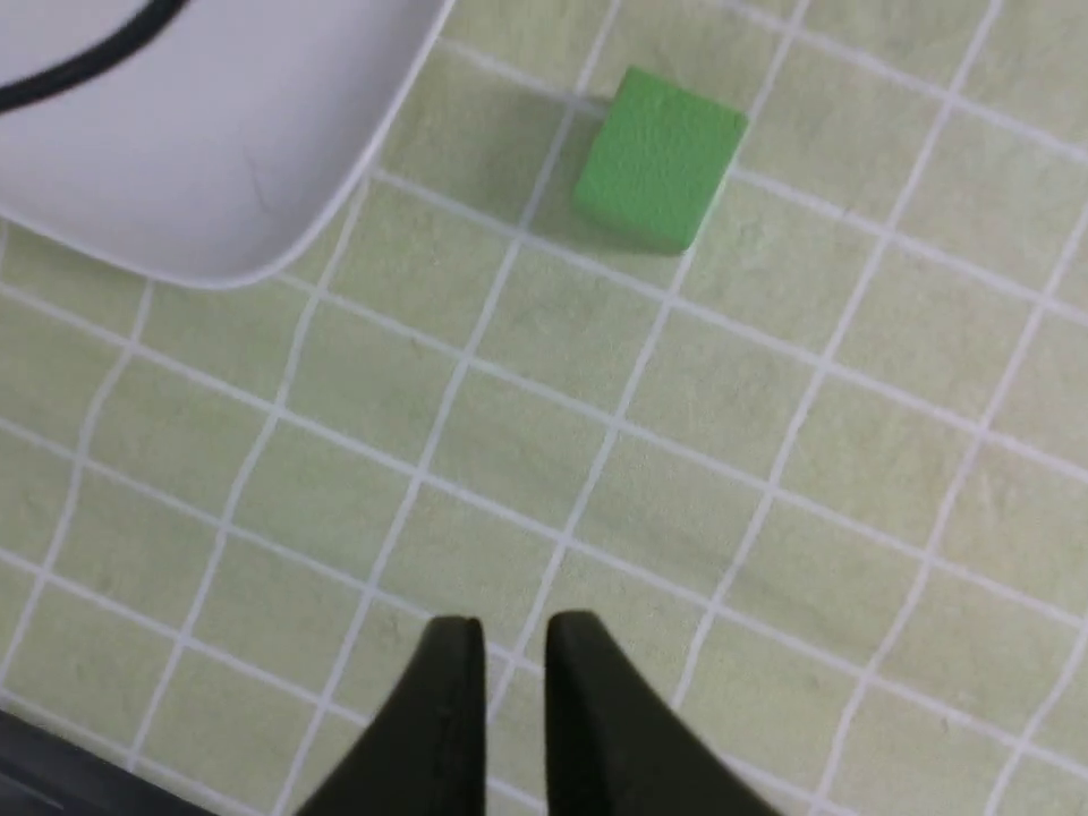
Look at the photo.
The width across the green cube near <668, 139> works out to 3.2 centimeters.
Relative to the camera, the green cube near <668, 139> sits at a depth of 25.3 centimeters.
